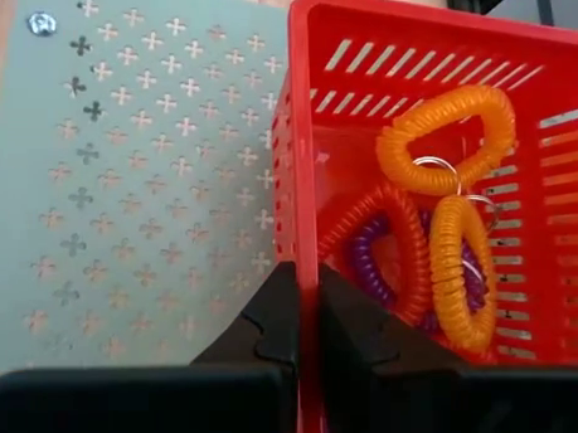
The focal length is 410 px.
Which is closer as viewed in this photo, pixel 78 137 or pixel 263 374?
pixel 263 374

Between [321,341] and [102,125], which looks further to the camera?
[102,125]

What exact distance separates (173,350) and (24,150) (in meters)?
0.169

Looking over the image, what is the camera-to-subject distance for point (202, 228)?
0.970 feet

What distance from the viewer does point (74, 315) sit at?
0.259 metres

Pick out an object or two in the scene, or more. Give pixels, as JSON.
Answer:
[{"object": "red basket", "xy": [459, 176]}]

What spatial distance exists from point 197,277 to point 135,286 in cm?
4.2

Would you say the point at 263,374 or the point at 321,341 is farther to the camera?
the point at 321,341

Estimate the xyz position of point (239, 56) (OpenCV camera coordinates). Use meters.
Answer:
(-0.040, -0.130, 0.328)

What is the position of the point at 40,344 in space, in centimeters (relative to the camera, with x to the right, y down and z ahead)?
(-15.7, 8.1, 25.0)

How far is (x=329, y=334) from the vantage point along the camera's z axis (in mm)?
82

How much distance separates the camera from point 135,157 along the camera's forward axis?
28.9 cm

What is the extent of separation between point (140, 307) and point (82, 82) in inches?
6.54

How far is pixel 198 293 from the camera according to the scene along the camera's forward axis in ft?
0.941

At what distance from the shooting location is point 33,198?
0.262 meters

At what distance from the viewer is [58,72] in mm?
280

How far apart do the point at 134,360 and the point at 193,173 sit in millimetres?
136

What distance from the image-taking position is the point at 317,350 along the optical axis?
0.295 feet
